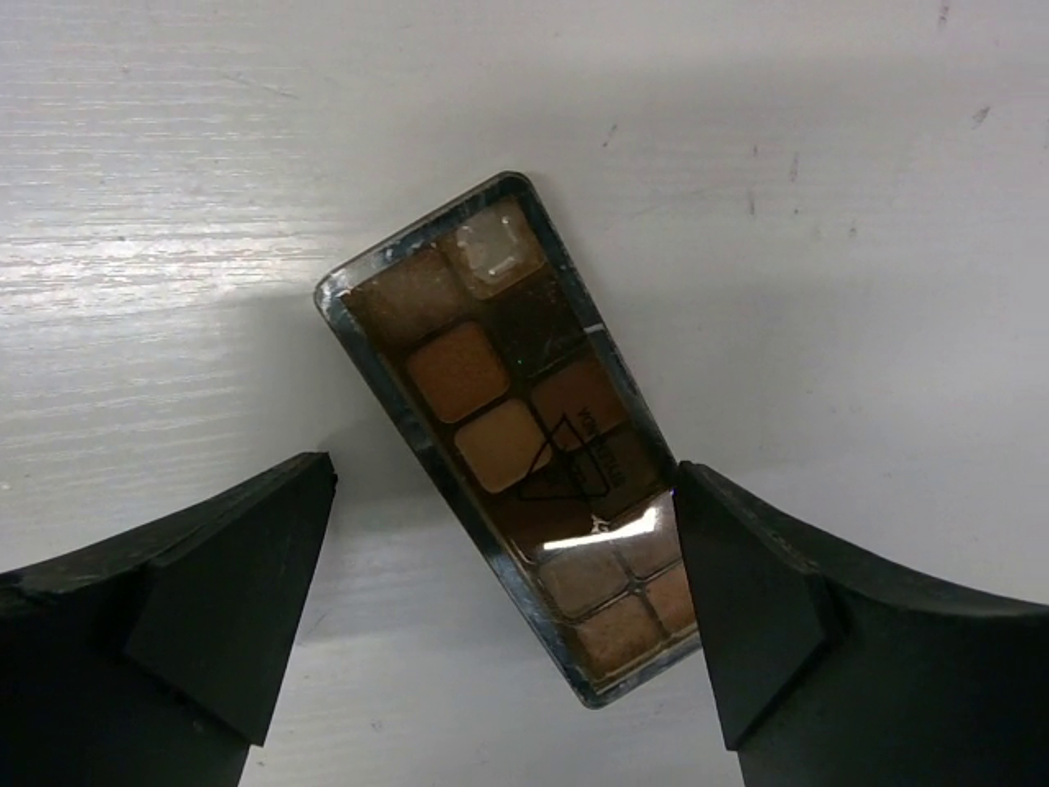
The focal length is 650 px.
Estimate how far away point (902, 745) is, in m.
0.064
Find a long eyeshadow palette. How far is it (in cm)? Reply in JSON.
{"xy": [517, 435], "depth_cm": 15.2}
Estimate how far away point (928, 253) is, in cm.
16.5
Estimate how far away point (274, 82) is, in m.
0.131
